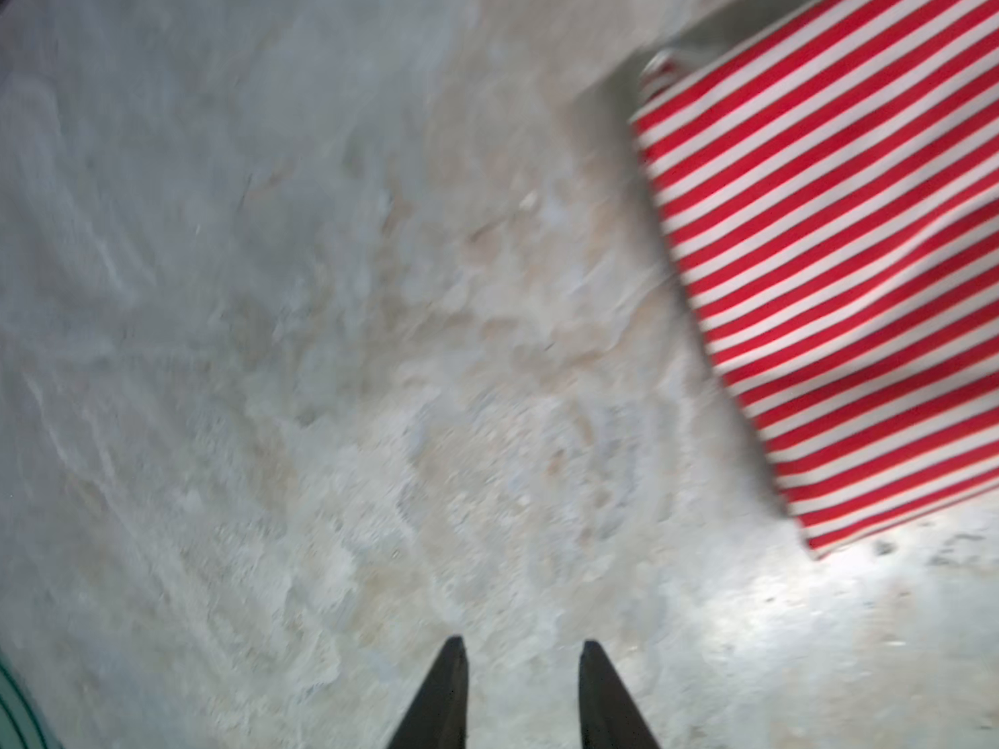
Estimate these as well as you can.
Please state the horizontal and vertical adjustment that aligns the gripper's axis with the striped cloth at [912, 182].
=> right 13.9 centimeters, up 8.0 centimeters
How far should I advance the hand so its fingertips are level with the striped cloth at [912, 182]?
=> 11.0 centimeters
